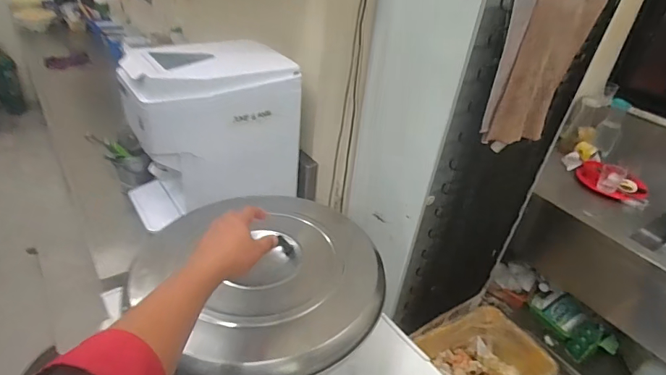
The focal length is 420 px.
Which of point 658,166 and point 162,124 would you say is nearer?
point 162,124

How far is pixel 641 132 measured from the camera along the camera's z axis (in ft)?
6.715

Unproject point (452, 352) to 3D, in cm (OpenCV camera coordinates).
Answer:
(49.2, 68.3, 173.9)

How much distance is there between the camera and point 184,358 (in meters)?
0.715

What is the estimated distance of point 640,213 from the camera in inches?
59.81

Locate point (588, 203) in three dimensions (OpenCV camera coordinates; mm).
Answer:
(1034, 63, 1701)

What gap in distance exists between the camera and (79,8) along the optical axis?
2.397 meters

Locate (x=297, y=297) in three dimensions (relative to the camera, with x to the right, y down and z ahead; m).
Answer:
(-0.072, 0.221, 0.845)

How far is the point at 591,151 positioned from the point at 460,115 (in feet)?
3.663

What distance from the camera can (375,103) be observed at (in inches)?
49.73

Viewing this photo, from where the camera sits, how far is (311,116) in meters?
1.145

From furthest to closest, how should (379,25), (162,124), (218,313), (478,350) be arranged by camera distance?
(478,350) > (379,25) > (162,124) > (218,313)

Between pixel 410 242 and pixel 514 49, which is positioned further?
pixel 410 242

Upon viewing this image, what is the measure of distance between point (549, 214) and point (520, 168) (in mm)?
556

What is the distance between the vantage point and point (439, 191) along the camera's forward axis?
45.20 inches

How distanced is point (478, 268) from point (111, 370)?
5.136 ft

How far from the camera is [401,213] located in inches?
50.07

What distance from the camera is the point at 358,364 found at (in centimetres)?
85.7

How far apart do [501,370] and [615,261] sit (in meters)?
0.711

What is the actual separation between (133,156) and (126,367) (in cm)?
97.3

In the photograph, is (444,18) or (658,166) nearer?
(444,18)

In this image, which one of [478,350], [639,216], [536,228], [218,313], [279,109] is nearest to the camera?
[218,313]

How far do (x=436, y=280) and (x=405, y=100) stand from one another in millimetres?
680
